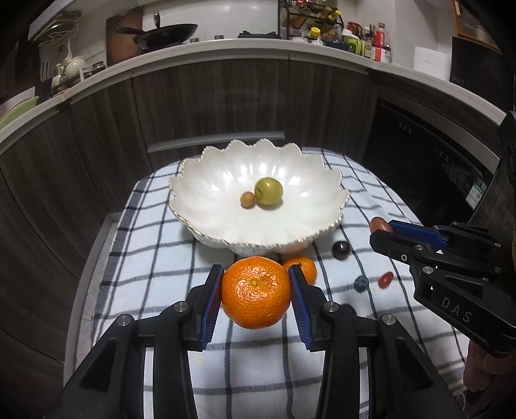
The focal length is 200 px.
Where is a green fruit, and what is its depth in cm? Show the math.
Location: (267, 190)
Edge pixels: (254, 191), (282, 191)
Size in the image = 282 − 254 = 28 px
Real size ≈ 4.7 cm
Depth = focal length × real size ÷ size in the image = 200 × 4.7 ÷ 28 = 33.6 cm
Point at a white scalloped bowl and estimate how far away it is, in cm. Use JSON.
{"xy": [208, 188], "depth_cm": 36.3}
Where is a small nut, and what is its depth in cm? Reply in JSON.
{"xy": [248, 201], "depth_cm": 33.0}
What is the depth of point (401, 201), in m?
0.348
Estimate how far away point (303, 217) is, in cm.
32.6
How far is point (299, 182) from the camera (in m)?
0.383
